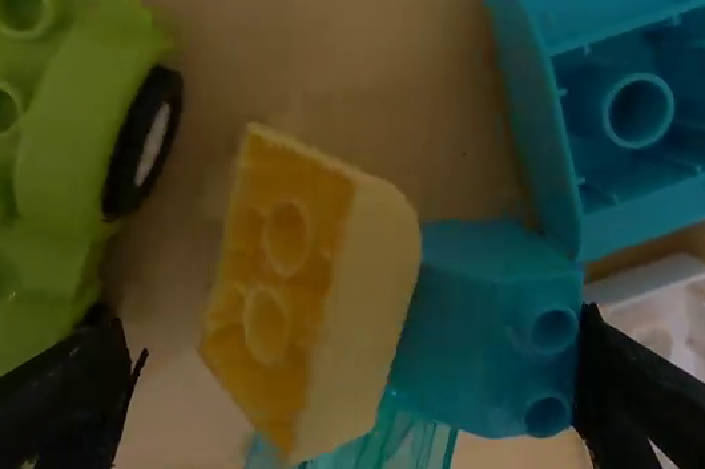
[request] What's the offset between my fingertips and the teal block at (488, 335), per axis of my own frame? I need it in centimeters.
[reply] 2.5 centimeters to the right, 0.5 centimeters up and 0.2 centimeters back.
